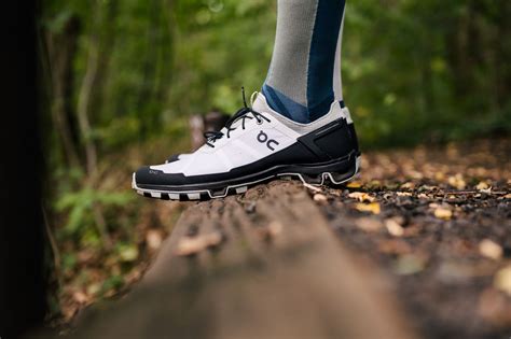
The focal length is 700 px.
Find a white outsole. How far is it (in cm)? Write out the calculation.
Pixel: (233, 188)
Edges: (138, 193), (358, 171)
Apparent span = sqrt((358 - 138)**2 + (193 - 171)**2) = 221 px
Real span ~ 27.8 cm
Depth = focal length * real span / apparent span = 700 * 27.8 / 221 = 88.1 cm
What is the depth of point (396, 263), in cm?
60.3
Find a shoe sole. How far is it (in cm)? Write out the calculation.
Pixel: (257, 179)
Edges: (140, 194), (358, 168)
Apparent span = sqrt((358 - 140)**2 + (194 - 168)**2) = 220 px
Real span ~ 28.3 cm
Depth = focal length * real span / apparent span = 700 * 28.3 / 220 = 90.0 cm
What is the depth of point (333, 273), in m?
0.587
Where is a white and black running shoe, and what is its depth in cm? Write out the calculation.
Pixel: (257, 156)
Edges: (132, 184), (356, 137)
Apparent span = sqrt((356 - 132)**2 + (184 - 137)**2) = 229 px
Real span ~ 29.2 cm
Depth = focal length * real span / apparent span = 700 * 29.2 / 229 = 89.3 cm
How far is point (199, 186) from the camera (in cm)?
88.2
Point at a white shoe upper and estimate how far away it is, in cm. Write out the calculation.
Pixel: (249, 141)
Edges: (154, 169), (346, 109)
Apparent span = sqrt((346 - 154)**2 + (169 - 109)**2) = 201 px
Real span ~ 25.5 cm
Depth = focal length * real span / apparent span = 700 * 25.5 / 201 = 88.8 cm
